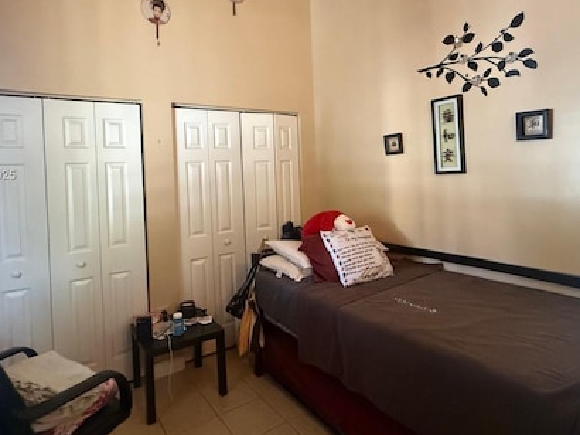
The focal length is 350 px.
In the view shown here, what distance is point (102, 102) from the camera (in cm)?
228

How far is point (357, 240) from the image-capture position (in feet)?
7.61

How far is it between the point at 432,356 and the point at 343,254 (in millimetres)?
891

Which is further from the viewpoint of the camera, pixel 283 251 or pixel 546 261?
pixel 283 251

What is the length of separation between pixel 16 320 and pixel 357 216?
2.43 m

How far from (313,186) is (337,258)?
1309mm

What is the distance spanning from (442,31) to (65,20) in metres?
2.42

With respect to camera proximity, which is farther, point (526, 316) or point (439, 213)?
point (439, 213)

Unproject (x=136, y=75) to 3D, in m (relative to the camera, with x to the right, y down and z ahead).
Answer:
(-1.08, -1.01, 2.36)

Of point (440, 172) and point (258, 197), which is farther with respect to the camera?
point (258, 197)

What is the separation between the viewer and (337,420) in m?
1.95

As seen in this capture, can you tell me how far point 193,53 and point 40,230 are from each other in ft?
5.26

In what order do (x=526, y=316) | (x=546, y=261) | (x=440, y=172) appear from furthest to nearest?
(x=440, y=172) > (x=546, y=261) > (x=526, y=316)

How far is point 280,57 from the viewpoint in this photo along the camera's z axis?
9.91ft

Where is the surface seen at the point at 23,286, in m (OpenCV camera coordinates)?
(-1.60, 0.40, 2.17)

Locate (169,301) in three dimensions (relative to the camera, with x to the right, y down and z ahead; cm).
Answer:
(-89, 60, 269)

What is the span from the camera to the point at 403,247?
264cm

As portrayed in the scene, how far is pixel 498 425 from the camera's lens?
120cm

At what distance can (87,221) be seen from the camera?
232cm

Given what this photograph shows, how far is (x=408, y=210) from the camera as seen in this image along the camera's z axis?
2.58 metres

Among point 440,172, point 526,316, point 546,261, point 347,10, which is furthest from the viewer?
point 347,10

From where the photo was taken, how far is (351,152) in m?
2.97

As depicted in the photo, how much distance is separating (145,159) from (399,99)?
189 centimetres
